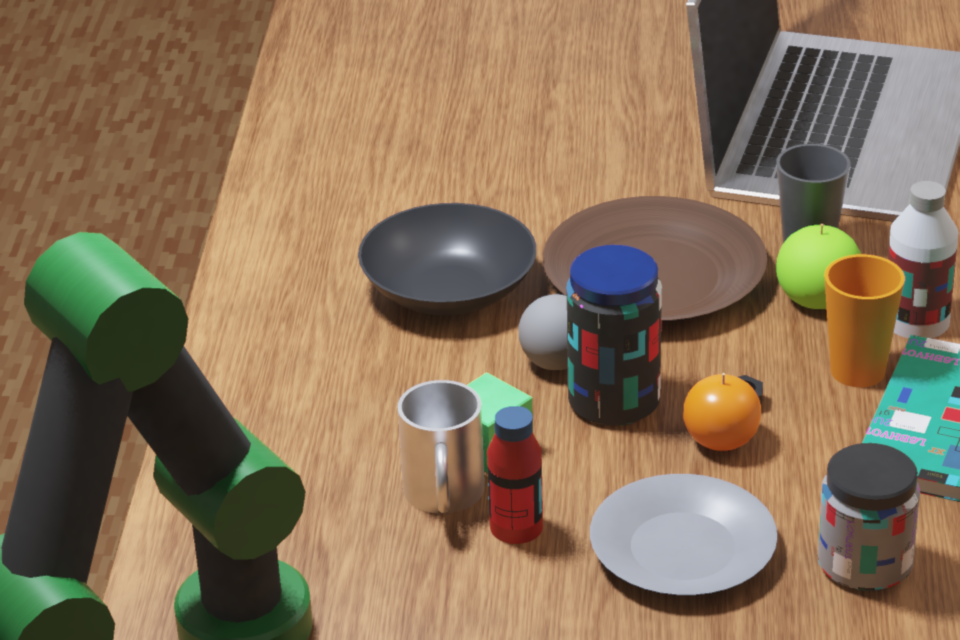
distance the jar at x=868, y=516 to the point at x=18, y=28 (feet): 9.8
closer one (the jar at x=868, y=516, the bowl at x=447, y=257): jar
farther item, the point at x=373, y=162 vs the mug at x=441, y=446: point at x=373, y=162
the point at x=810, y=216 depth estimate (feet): 7.5
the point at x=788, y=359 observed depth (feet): 7.2
